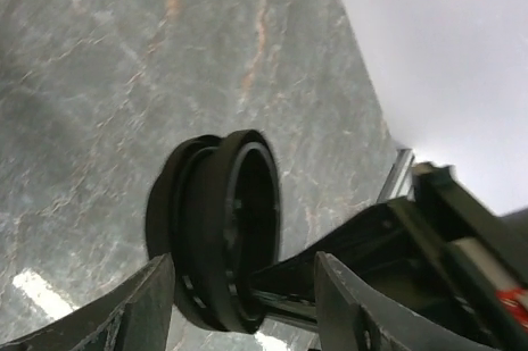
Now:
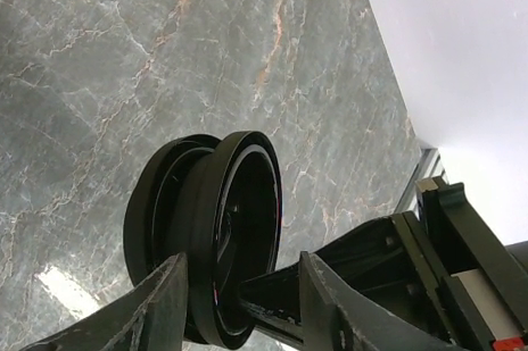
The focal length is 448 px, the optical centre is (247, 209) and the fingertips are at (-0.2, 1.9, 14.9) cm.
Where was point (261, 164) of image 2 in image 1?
[259, 160]
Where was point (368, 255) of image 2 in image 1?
[368, 238]
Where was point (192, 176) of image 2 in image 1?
[199, 174]
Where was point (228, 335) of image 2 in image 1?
[246, 321]
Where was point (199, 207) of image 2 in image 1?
[208, 202]
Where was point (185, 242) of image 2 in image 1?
[197, 236]
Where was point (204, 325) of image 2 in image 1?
[224, 311]
